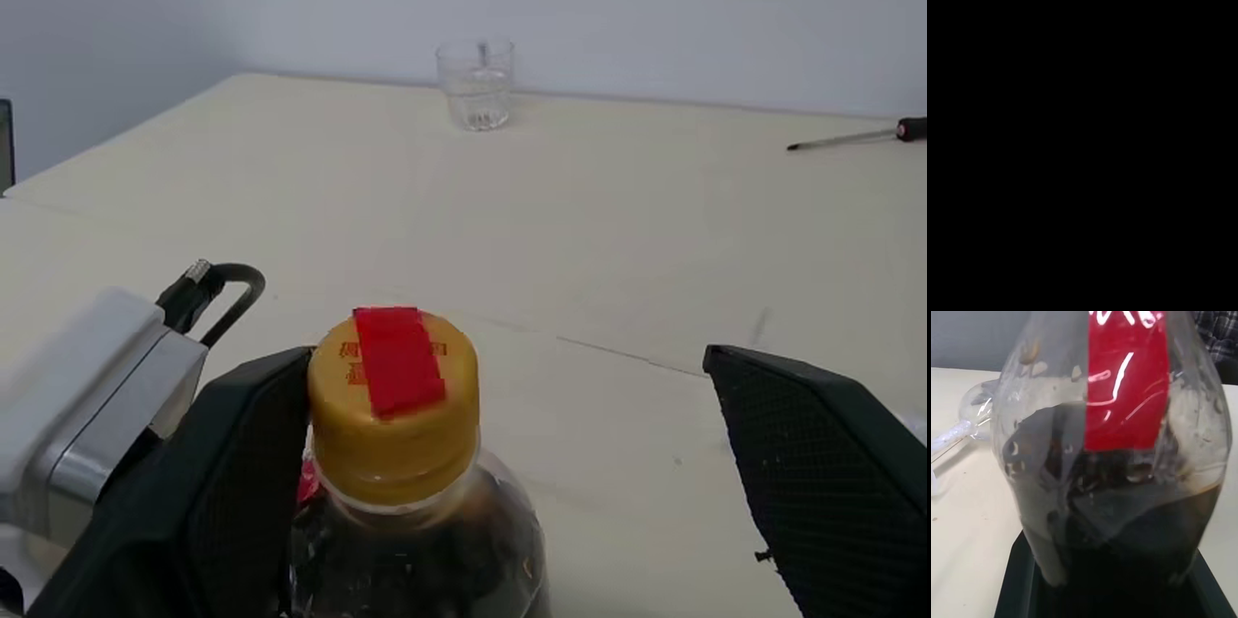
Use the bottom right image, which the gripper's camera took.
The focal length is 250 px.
Measured from the camera, point [990, 535] is twenty centimetres away.
distance from point [990, 535] to point [951, 533] is roughly three centimetres
From the lens, point [947, 462] is about twenty-eight centimetres away.
